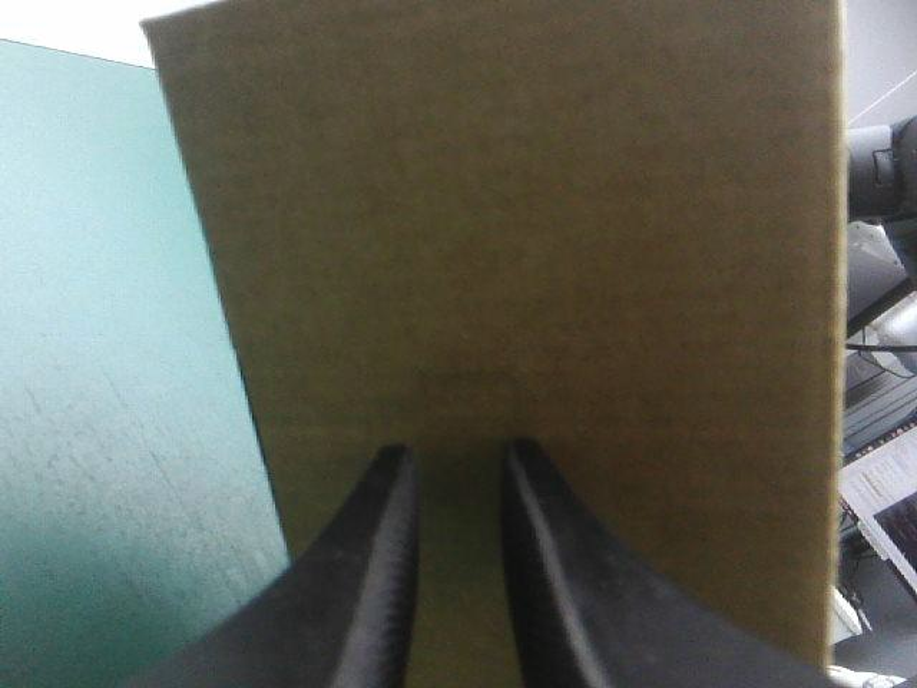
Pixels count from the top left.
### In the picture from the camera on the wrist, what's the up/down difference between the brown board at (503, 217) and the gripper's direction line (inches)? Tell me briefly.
Target offset 1.8 inches up.

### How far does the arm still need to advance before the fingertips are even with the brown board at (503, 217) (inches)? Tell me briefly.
The brown board at (503, 217) is 0.3 inches ahead.

